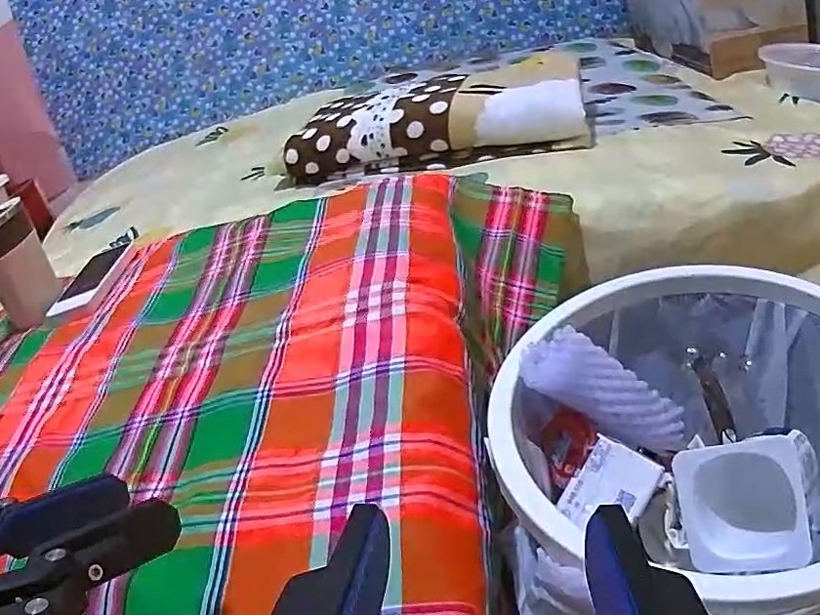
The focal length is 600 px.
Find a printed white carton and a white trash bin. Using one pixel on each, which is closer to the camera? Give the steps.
Printed white carton: pixel (607, 478), depth: about 27.8 cm
White trash bin: pixel (720, 586), depth: about 20.5 cm
Compare the depths: 20.5 < 27.8
Answer: white trash bin
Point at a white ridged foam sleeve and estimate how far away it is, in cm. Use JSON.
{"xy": [607, 382], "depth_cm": 32.7}
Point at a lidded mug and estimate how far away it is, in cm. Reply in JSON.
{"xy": [8, 264], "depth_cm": 49.8}
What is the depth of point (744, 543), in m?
0.255
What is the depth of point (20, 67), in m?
1.190
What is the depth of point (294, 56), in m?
1.363
